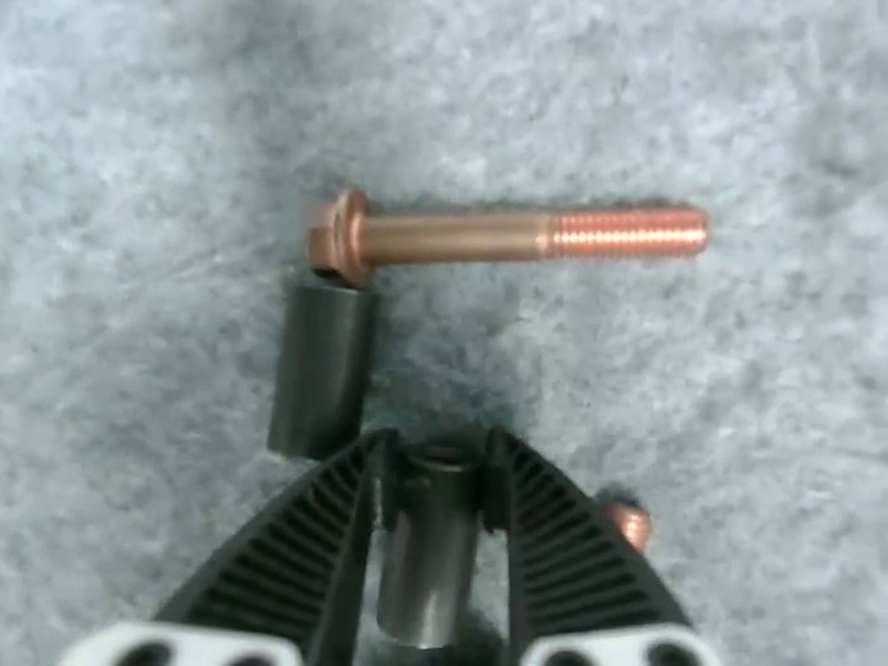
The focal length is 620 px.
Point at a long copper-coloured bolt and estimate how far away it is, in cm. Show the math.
Pixel: (507, 236)
Endpoints: (309, 235), (693, 253)
Span in the image = sqrt((693 - 309)**2 + (253 - 235)**2) = 384 px
True span ~ 7.5 cm
Distance from the camera = focal length * true span / span in the image = 620 * 7.5 / 384 = 12.1 cm
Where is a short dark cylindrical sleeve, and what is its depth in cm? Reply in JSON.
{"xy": [433, 557], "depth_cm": 11.3}
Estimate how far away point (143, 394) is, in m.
0.15
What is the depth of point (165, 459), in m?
0.15
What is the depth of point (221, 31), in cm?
14.8
